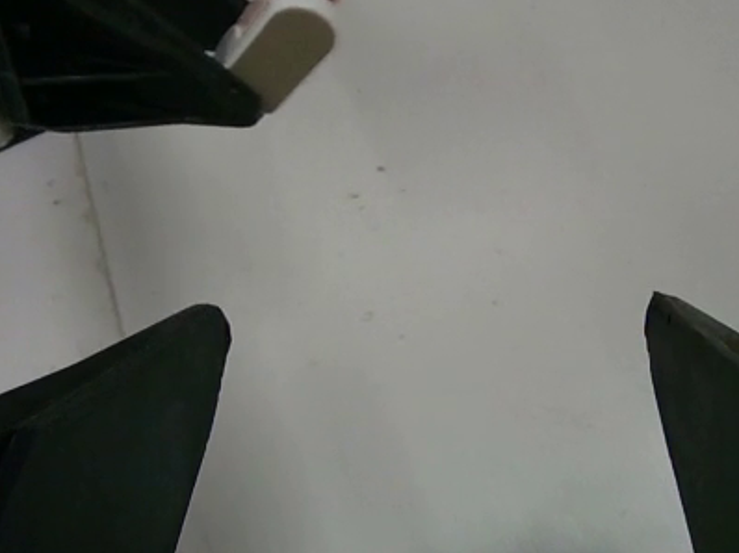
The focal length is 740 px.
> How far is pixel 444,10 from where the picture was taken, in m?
Close to 0.559 meters.
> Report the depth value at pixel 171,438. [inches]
I'd say 5.1 inches.
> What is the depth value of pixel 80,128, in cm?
It's roughly 28.0 centimeters from the lens.
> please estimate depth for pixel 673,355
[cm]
Depth: 12.7 centimeters.
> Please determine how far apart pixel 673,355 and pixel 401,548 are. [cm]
Estimated: 34.2 centimeters.
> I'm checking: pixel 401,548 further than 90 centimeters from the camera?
no
